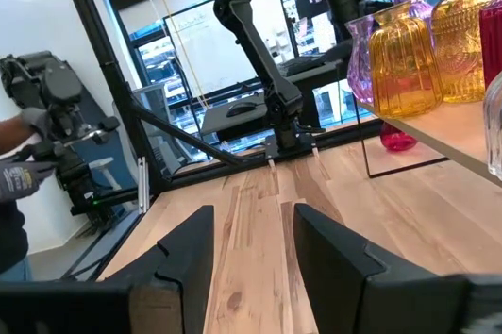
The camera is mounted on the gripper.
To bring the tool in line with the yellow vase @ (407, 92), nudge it right.
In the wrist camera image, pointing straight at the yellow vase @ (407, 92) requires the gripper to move up.
